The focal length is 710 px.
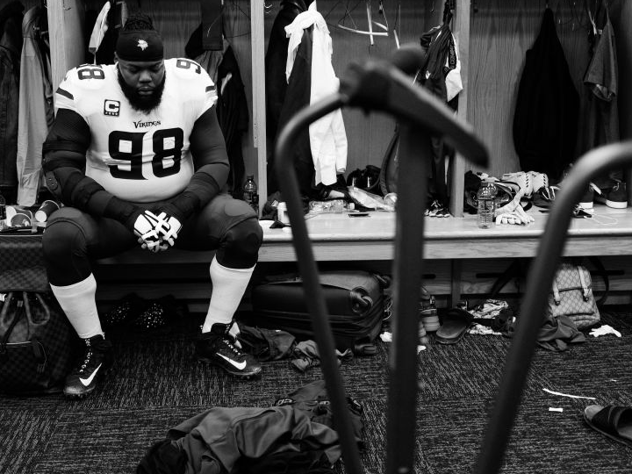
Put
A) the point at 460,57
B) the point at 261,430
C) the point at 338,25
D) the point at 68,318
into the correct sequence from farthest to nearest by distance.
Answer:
1. the point at 338,25
2. the point at 460,57
3. the point at 68,318
4. the point at 261,430

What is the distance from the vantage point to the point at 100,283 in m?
3.09

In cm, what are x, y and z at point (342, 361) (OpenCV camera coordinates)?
(10, 45, 263)

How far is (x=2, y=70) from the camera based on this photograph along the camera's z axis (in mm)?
3156

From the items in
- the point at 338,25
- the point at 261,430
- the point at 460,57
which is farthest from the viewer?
the point at 338,25

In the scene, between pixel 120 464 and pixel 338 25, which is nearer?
pixel 120 464

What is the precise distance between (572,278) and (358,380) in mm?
1073

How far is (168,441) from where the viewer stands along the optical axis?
1892 mm

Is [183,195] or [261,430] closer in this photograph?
[261,430]

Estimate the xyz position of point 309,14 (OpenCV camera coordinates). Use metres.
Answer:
(-0.03, -0.99, 3.14)

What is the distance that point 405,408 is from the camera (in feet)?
1.90

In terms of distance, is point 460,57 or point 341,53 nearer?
point 460,57

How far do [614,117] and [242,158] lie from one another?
1737 millimetres

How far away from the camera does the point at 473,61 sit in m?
3.64

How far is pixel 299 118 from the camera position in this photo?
61 centimetres

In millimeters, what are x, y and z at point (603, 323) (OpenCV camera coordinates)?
(1181, 353, 3018)

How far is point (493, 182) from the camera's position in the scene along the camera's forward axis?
340 cm

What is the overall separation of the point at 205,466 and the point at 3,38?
2322mm

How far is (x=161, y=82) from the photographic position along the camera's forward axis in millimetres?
2551

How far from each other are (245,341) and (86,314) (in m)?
0.60

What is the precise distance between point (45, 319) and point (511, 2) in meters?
2.68

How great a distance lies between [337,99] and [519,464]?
1.64m

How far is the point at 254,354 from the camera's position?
2.67 m
